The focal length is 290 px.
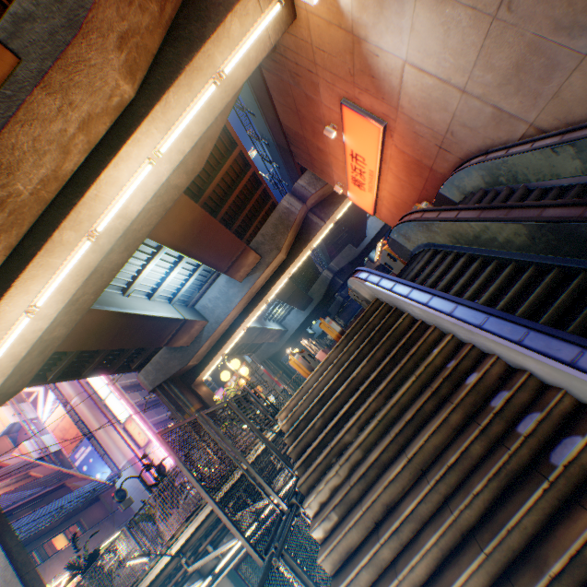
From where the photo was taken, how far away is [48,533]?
20036 millimetres

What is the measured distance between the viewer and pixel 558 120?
18.0ft

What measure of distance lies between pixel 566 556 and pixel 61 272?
9946mm

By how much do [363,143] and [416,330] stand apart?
740 centimetres

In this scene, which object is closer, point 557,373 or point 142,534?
point 557,373

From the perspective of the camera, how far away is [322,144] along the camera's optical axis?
12.9 meters

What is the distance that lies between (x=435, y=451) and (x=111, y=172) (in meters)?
8.37

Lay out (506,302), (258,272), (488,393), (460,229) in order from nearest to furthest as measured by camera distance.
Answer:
1. (488,393)
2. (506,302)
3. (460,229)
4. (258,272)

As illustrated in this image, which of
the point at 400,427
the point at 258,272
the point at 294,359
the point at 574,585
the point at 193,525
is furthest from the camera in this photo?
the point at 258,272

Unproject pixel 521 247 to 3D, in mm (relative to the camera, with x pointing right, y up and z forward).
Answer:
(3972, 799, 5139)

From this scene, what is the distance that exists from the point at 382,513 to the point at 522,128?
7655mm

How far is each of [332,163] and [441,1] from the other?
8788 mm

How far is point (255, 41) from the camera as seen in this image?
291 inches

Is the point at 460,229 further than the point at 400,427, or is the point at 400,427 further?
the point at 460,229

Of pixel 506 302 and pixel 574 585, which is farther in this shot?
pixel 506 302

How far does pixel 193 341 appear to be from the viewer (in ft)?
63.2

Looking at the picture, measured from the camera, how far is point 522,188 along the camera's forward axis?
653cm

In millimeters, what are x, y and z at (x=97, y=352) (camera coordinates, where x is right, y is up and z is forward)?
(-10266, -3101, 15441)

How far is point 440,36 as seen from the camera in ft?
18.7

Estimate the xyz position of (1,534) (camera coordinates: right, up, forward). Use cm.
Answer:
(-789, -651, 797)

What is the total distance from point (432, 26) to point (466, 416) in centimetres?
701

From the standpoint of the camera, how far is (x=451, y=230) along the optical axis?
248 inches

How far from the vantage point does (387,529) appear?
154 inches
